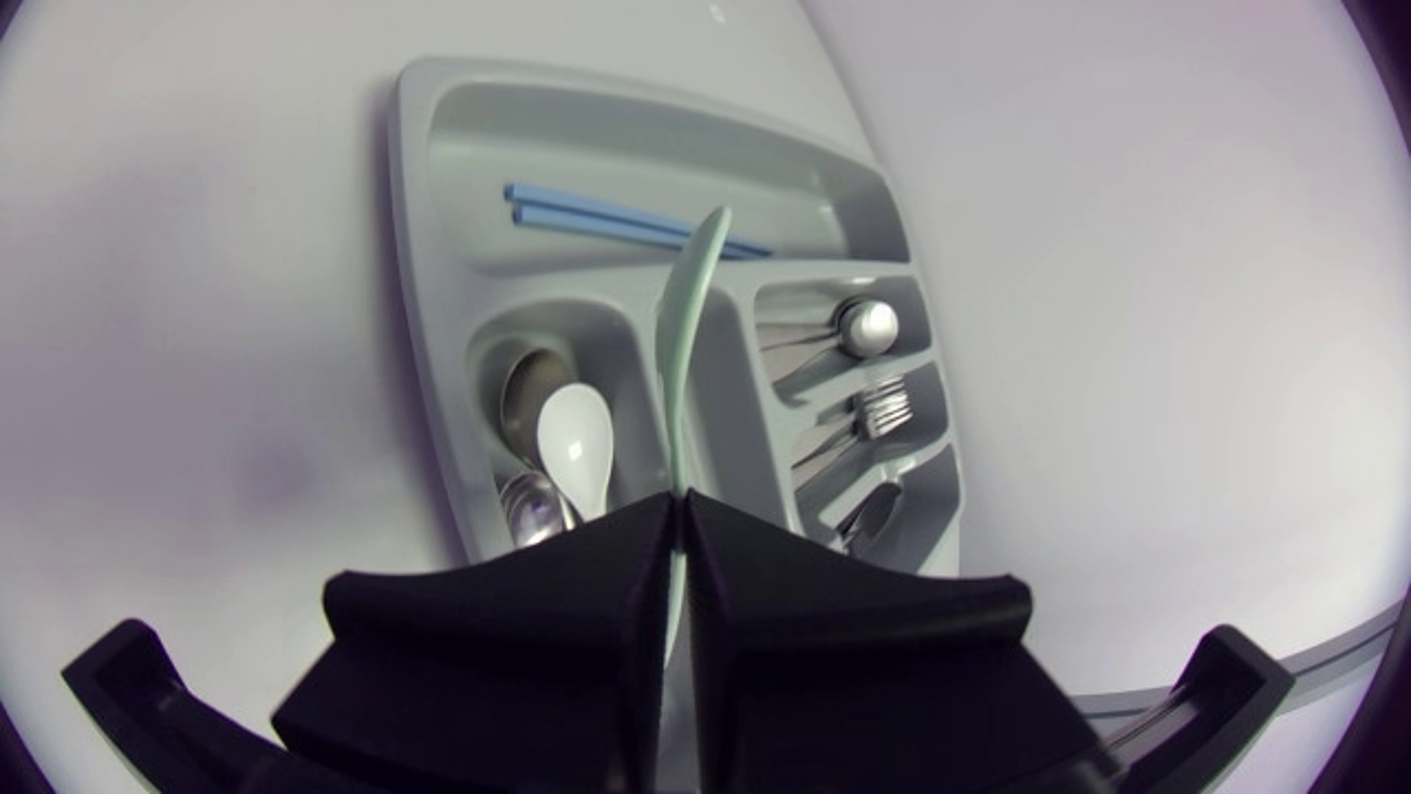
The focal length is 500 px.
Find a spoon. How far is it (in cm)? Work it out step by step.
Position in the image: (576, 417)
Opposite edges: (574, 384), (574, 506)
Apparent span = 506 - 384 = 122 px
Actual span ≈ 4.2 cm
Distance = focal length · actual span / apparent span = 500 · 4.2 / 122 = 17.2 cm
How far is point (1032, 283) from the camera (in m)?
0.479
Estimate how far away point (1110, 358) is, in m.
0.432
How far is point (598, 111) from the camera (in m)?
0.180
